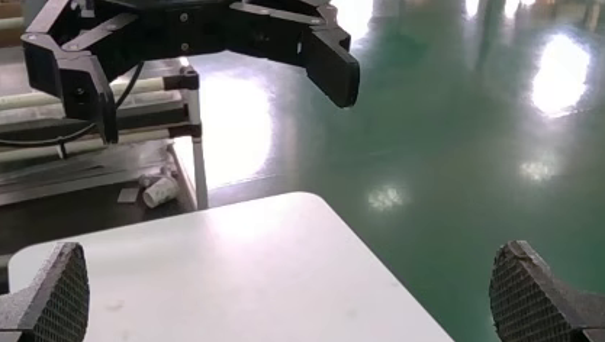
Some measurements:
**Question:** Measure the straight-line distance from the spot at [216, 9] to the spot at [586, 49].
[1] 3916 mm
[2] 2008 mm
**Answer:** 1

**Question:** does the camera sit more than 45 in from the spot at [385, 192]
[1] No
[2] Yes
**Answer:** 2

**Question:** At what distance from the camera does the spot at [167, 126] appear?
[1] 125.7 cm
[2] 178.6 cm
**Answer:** 1

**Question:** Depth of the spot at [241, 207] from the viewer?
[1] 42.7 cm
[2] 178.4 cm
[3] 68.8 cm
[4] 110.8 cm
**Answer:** 4

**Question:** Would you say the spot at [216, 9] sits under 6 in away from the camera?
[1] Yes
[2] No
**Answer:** 2

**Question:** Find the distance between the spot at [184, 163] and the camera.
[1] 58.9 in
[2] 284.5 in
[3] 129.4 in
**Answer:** 1

